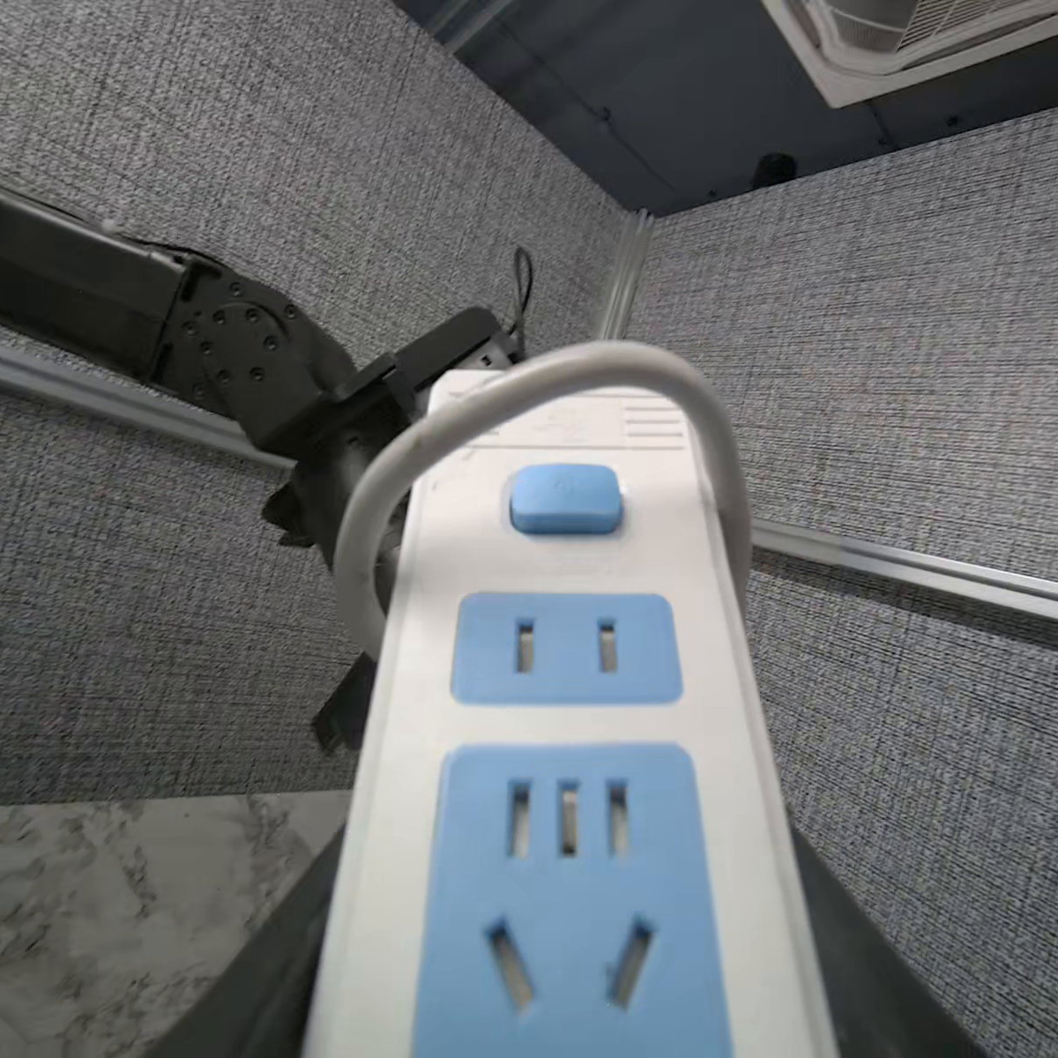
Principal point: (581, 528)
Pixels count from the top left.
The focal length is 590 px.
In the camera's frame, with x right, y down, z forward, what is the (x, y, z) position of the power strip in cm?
(0.0, 4.4, 7.3)

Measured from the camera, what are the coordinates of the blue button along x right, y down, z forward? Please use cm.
(-0.1, -0.3, 10.7)

